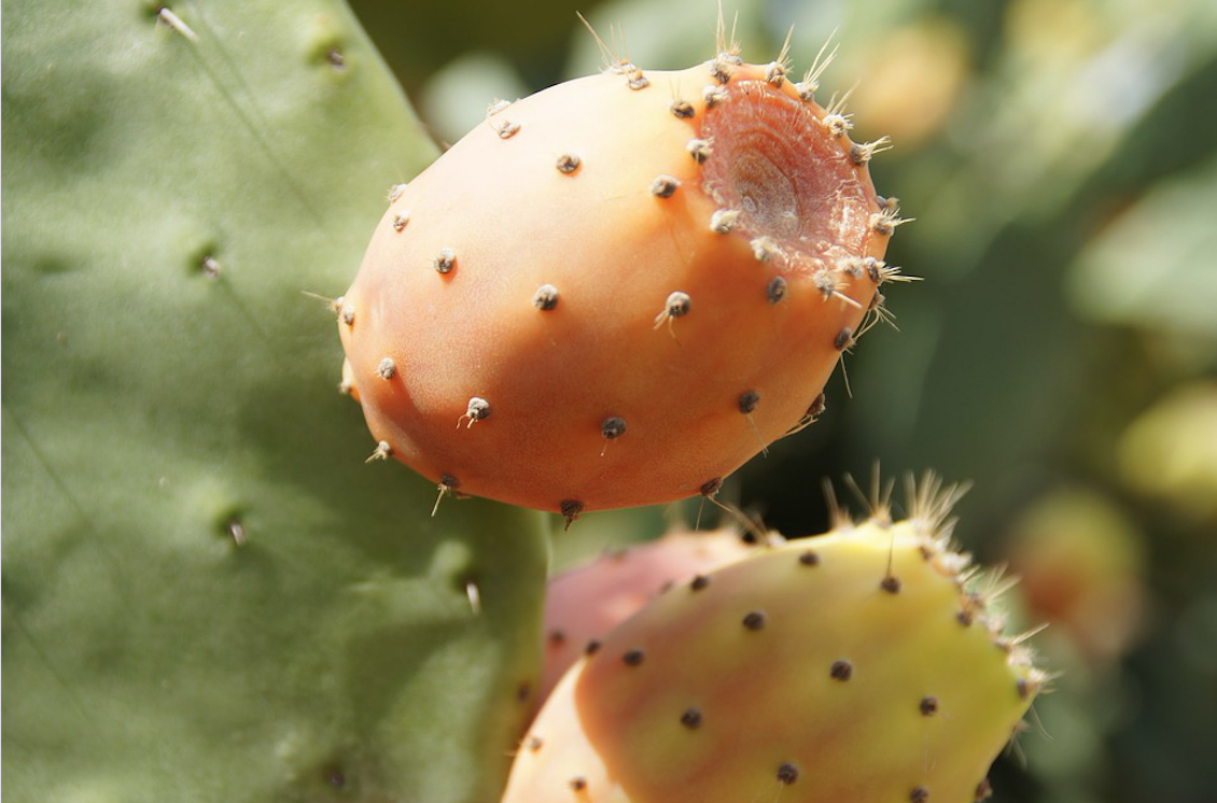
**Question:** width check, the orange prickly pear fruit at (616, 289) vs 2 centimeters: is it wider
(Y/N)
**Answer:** Y

